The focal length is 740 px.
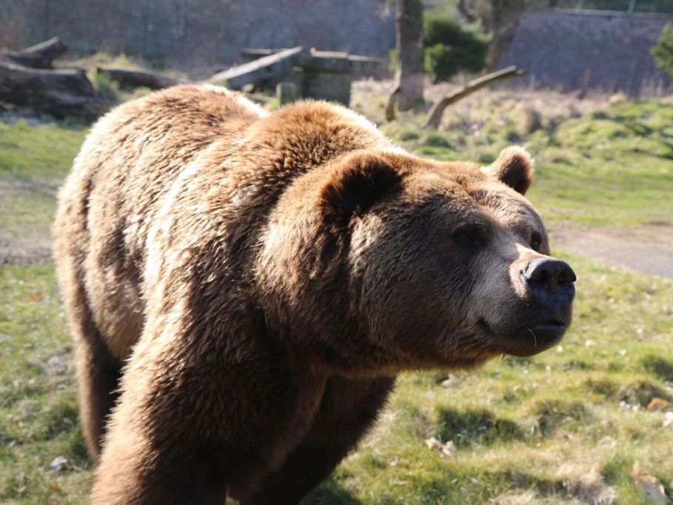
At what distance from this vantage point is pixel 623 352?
687 centimetres

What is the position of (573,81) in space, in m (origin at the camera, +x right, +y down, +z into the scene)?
(11.73, -8.45, 36.61)

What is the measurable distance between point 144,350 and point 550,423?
3356 millimetres

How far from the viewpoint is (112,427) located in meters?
3.59

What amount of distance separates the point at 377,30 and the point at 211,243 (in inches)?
1410

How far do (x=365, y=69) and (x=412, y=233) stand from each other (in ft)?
101

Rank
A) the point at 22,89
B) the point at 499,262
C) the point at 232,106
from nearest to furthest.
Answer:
the point at 499,262 → the point at 232,106 → the point at 22,89

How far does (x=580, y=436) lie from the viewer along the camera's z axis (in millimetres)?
5384

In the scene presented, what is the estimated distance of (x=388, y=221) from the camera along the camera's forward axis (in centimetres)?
323

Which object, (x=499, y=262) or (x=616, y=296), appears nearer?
(x=499, y=262)

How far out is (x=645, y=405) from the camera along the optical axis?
235 inches

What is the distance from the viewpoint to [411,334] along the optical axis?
3230 mm

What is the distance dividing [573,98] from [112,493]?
27.1 meters

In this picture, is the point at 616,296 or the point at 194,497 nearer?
the point at 194,497

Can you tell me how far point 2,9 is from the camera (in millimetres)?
24032

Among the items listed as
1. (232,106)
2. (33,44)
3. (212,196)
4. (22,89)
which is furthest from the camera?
(33,44)

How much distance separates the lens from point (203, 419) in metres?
3.23

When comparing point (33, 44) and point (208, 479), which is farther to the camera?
point (33, 44)

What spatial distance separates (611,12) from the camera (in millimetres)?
38260

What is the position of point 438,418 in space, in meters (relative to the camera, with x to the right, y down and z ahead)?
(0.76, 1.23, 5.49)

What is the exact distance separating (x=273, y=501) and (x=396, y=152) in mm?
2186

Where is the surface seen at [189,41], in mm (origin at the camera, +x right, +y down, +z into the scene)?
(-6085, -8742, 30712)

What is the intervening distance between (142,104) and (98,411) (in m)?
1.99
